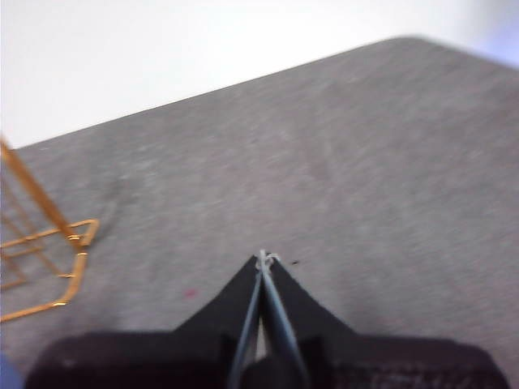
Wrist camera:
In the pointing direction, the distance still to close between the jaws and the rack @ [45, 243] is 24.9 centimeters.
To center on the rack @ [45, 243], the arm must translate left.
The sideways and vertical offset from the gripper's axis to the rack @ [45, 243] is 24.7 centimeters to the left and 12.9 centimeters down.
